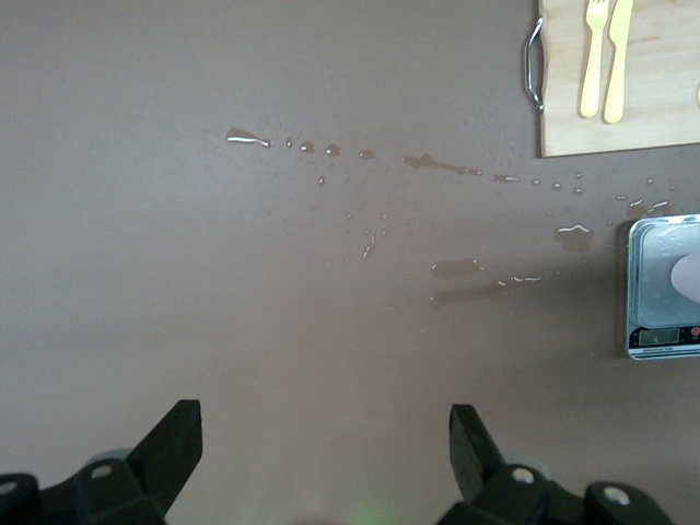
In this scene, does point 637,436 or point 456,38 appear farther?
point 637,436

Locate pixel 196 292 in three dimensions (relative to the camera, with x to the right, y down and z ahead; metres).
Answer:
(-0.235, 0.038, 0.632)

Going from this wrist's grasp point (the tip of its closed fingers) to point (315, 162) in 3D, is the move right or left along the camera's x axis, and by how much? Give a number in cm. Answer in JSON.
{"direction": "left", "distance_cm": 4.2}

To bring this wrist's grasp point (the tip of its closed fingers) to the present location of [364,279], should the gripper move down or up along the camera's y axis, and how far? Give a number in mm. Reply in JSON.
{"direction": "up", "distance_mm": 44}

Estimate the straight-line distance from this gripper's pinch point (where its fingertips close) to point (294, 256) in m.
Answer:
0.466

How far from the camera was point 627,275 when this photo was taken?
582 millimetres

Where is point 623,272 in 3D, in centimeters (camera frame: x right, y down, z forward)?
(38.8, 0.8, 60.3)

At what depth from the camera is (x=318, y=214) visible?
60.5cm

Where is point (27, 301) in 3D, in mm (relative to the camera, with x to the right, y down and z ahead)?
(-499, 52, 644)

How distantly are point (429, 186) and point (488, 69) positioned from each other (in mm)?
170

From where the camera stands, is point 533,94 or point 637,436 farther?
point 637,436

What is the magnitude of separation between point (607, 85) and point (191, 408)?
2.025 feet

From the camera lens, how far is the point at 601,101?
0.545m

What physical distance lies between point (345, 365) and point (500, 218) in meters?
0.314

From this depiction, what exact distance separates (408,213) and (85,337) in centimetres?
52.8

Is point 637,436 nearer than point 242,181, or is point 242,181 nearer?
point 242,181

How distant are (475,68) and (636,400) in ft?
1.787

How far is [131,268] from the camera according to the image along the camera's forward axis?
629mm

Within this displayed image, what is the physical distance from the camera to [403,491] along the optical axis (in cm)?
68.1

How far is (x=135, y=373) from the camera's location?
2.166ft

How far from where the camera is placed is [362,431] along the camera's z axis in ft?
2.181

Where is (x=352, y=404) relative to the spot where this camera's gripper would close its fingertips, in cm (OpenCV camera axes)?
(0.9, 15.0, 49.3)

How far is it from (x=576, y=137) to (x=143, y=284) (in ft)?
2.122

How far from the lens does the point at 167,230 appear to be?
61.6 cm

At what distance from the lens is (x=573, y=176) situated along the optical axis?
581 mm
